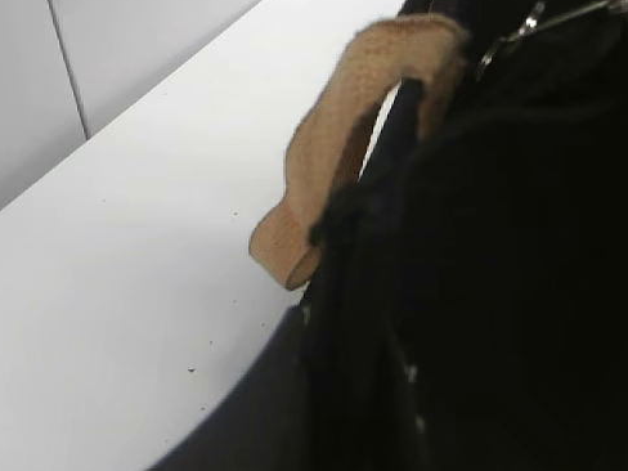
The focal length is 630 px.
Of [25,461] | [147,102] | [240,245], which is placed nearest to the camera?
[25,461]

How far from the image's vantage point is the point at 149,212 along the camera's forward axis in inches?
16.00

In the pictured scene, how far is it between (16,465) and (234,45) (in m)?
0.431

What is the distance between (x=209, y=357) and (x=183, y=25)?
14.18 inches

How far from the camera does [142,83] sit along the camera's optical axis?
531 millimetres

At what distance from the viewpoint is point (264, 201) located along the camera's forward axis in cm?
41.3

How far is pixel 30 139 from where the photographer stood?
435 millimetres

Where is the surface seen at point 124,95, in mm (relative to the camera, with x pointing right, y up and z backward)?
(-154, 114, -514)

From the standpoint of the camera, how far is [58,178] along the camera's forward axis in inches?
17.24

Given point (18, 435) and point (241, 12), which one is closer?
point (18, 435)

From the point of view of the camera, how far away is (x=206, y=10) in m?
0.595

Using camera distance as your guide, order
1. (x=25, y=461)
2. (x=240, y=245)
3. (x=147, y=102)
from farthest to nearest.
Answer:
(x=147, y=102)
(x=240, y=245)
(x=25, y=461)

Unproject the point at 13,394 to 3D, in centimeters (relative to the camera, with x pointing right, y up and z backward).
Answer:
(-13.8, -7.3, -30.6)

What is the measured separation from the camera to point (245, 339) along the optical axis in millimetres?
326

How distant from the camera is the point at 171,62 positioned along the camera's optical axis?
565 millimetres

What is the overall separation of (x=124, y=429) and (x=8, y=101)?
237 millimetres

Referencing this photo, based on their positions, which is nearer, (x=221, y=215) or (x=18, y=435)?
(x=18, y=435)

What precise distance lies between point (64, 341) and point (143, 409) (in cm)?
6.2

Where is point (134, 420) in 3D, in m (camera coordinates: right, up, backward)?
(-0.080, -0.081, -0.293)

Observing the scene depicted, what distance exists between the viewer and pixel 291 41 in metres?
0.609

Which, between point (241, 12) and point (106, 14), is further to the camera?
point (241, 12)

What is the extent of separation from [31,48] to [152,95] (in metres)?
0.121

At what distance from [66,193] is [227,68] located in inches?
8.05
